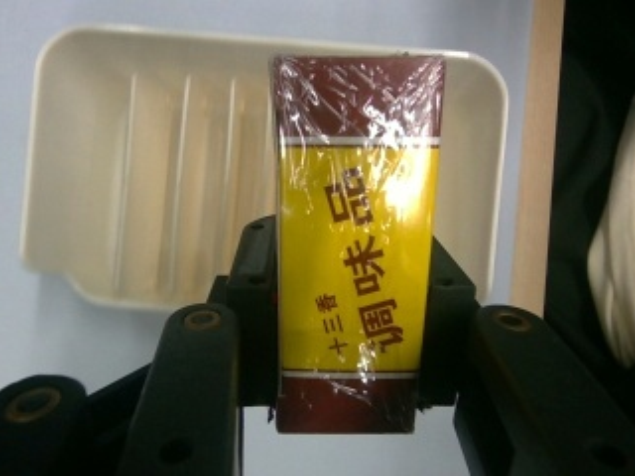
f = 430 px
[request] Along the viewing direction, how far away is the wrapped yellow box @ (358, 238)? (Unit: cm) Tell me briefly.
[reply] Around 7.4 cm.
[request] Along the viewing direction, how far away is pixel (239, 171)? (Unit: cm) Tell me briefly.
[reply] Looks like 25.6 cm.
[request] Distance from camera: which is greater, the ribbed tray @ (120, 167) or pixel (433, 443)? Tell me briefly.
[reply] It would be pixel (433, 443).
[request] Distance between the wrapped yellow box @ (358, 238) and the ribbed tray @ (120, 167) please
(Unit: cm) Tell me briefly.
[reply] Somewhere around 21.7 cm.
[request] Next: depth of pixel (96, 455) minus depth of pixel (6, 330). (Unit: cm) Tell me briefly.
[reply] Just about -23.1 cm.
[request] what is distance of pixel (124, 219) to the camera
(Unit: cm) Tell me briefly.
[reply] Looks like 23.8 cm.
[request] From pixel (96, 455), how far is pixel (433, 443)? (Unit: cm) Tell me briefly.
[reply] 29.2 cm
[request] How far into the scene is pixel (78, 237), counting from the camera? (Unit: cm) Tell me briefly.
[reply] Estimated at 23.5 cm.
